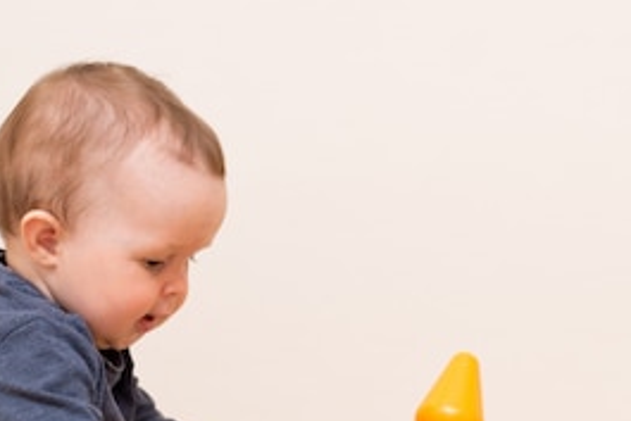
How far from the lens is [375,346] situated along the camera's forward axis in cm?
200

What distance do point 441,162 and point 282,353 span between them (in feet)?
1.07

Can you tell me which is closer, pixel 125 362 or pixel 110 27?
pixel 125 362

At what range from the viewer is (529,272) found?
6.51 ft

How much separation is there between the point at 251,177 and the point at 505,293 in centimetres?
37

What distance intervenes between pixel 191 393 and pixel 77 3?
53cm

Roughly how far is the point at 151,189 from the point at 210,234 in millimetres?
72

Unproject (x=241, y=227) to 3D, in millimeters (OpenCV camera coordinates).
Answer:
(-95, 22, 2005)

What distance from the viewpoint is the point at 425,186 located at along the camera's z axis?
2.00 meters

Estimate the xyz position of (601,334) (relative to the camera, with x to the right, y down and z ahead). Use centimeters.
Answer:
(37, 16, 198)

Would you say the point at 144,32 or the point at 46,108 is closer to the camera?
the point at 46,108

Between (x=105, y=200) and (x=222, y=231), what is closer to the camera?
(x=105, y=200)

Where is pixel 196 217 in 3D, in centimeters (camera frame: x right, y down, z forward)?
(-10, 1, 128)

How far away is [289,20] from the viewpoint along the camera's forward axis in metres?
2.02

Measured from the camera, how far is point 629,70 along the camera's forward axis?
1989mm

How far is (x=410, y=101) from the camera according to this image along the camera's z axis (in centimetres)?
201

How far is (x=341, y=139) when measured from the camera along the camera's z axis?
2.01m

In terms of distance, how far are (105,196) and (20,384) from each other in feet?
0.55

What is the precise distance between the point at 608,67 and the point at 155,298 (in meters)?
0.90

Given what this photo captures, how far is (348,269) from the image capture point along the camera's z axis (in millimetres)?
2003

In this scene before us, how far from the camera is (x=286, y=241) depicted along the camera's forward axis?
2.00 meters
